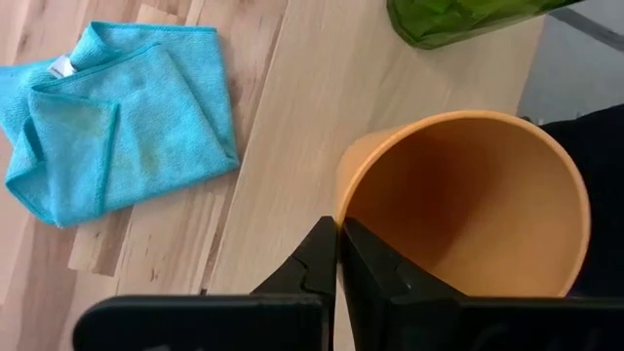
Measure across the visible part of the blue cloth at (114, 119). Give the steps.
Real span ~ 17.8 cm
Edge pixels: (100, 21), (127, 206)
Span in pixels = sqrt((127 - 100)**2 + (206 - 21)**2) = 187 px
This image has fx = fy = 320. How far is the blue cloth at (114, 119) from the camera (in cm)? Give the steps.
Depth = focal length * real span / span in pixels = 320 * 17.8 / 187 = 30.5 cm
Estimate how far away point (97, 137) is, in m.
0.298
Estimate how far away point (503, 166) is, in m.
0.129
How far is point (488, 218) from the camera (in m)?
0.143
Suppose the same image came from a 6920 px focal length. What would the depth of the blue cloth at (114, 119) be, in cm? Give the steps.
Depth = focal length * real span / span in pixels = 6920 * 17.8 / 187 = 658.7 cm
